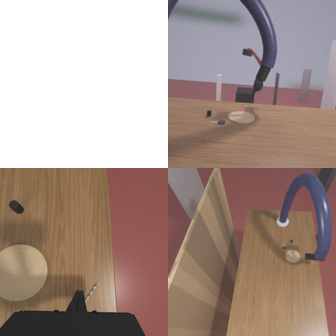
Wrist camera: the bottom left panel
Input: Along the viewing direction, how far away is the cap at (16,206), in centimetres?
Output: 20.9 cm
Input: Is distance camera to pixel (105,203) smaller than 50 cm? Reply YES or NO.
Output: YES
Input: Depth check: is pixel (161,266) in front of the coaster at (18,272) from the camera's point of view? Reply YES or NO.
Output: NO
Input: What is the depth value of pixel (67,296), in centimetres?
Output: 20.5 cm
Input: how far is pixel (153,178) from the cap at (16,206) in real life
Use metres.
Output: 1.415 m
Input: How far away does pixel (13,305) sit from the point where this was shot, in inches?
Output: 8.0 in
